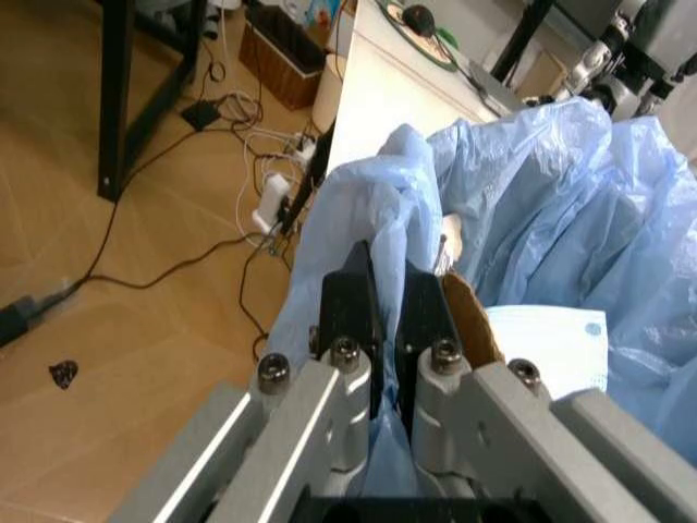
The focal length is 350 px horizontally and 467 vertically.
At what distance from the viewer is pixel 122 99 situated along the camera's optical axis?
3.072ft

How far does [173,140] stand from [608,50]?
150.7 centimetres

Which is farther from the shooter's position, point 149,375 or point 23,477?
point 149,375

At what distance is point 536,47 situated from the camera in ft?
7.33

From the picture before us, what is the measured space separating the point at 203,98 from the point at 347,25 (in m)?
0.96

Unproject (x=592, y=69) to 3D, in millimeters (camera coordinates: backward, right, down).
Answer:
(-1079, 755, -451)

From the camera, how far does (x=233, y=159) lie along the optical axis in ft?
4.86

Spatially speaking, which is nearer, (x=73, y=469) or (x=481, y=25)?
(x=73, y=469)

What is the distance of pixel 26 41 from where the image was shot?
4.111 ft

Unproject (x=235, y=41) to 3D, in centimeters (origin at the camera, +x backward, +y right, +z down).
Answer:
(-199.2, -64.5, -95.1)

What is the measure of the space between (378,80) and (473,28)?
7.520ft

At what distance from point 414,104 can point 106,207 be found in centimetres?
100.9

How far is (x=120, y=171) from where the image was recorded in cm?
104.5

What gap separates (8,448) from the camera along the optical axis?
2.301 feet

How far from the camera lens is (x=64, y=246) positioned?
0.95m

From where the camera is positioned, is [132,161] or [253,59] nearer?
[132,161]

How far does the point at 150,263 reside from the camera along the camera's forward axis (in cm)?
105.6
